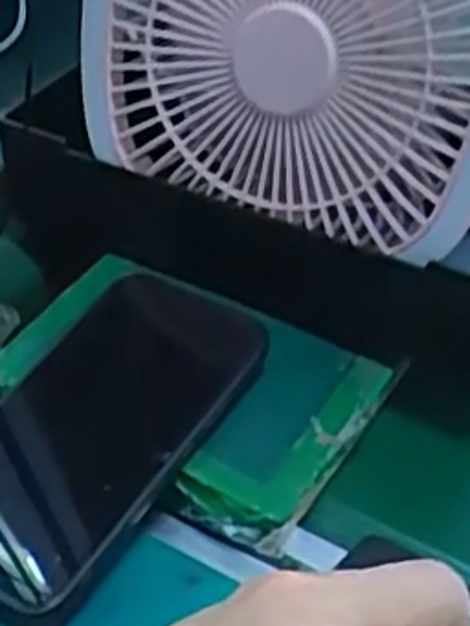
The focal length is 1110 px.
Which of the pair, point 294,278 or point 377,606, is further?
point 294,278

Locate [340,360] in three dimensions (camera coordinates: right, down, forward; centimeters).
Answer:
(4.5, 2.1, 48.3)

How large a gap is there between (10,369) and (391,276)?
163mm

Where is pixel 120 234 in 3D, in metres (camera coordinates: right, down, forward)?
(-0.054, -0.037, 0.521)

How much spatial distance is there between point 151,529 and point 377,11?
0.726 feet

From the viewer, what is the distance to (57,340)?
464mm

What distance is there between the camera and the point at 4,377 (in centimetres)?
46.0

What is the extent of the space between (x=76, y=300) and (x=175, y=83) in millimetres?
105

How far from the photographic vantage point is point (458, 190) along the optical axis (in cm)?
45.9

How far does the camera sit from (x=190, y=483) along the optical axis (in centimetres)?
42.8

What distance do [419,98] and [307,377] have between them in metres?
0.121

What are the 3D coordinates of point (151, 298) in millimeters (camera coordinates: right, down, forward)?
(-38, -7, 501)

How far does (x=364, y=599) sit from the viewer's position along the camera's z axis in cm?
30.5

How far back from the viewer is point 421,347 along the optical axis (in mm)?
483

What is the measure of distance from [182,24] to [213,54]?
0.060 ft

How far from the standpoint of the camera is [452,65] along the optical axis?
17.46 inches

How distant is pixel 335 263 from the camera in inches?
18.48

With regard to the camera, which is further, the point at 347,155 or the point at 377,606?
the point at 347,155

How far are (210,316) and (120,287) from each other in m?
0.044

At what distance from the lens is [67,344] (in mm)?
469
